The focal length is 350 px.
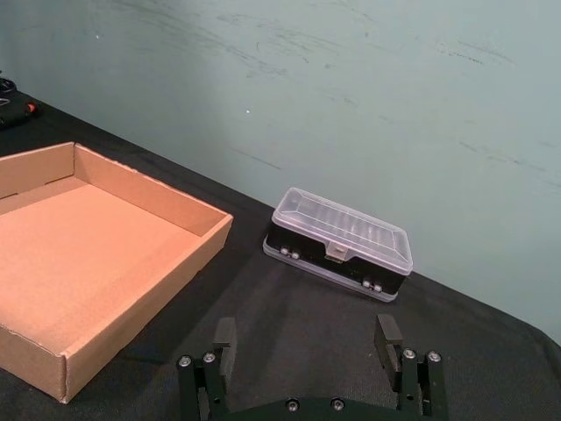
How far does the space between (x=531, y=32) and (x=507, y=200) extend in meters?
0.272

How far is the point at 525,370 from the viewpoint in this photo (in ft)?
1.135

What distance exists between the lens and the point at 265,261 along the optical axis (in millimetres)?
369

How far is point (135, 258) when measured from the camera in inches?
12.17

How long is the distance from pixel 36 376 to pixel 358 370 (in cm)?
22.4

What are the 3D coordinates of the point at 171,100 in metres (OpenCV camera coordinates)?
(-0.245, -0.250, 0.777)

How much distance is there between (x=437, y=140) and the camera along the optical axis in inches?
24.42

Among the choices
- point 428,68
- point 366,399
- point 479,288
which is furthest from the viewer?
point 479,288

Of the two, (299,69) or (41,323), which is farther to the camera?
(299,69)

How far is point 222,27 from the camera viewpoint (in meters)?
0.681

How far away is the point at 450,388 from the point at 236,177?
1.966 feet

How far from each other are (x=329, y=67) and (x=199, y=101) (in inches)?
11.51

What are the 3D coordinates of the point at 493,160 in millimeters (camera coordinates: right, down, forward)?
(375, -89, 600)

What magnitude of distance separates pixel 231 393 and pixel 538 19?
0.651m

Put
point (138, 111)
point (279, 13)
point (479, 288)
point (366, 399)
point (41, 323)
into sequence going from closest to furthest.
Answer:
point (41, 323) < point (366, 399) < point (279, 13) < point (479, 288) < point (138, 111)

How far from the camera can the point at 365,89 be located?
2.073 feet

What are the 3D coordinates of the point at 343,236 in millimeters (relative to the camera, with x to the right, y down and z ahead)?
(67, 27, 366)

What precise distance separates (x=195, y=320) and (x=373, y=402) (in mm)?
150

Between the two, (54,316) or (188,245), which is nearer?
(54,316)

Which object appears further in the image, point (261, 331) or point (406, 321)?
point (406, 321)

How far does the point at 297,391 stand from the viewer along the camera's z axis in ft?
0.813

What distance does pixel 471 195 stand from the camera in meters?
0.634

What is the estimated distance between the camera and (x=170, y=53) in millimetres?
738
